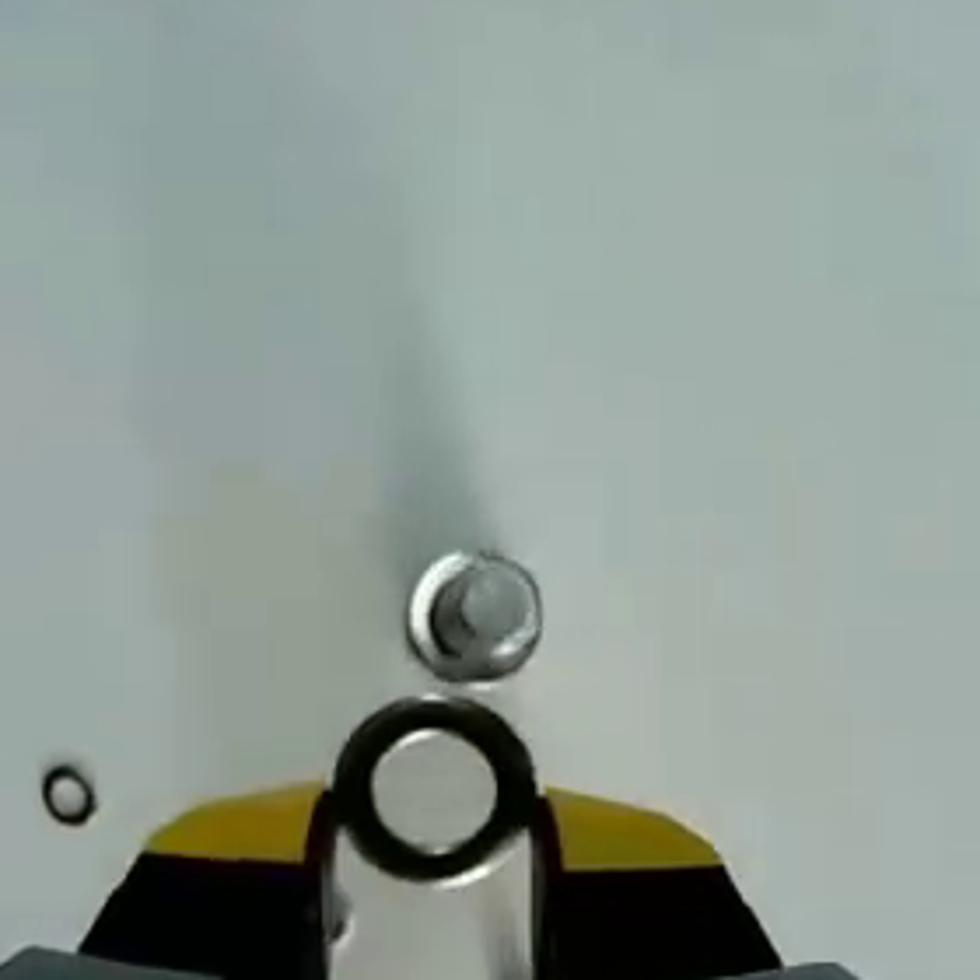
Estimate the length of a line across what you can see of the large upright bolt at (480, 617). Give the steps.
Real span ≈ 3.6 cm
Endpoints: (407, 617), (540, 617)
Apparent span = 540 − 407 = 133 px
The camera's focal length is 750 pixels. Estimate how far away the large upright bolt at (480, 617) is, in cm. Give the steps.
Distance = focal length × real span ÷ apparent span = 750 × 3.6 ÷ 133 = 20.3 cm
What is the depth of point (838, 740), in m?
0.195
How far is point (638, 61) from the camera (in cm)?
25.8
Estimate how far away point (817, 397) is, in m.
0.223
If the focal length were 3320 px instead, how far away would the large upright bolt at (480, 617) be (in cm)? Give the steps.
Distance = focal length × real span ÷ apparent span = 3320 × 3.6 ÷ 133 = 89.9 cm
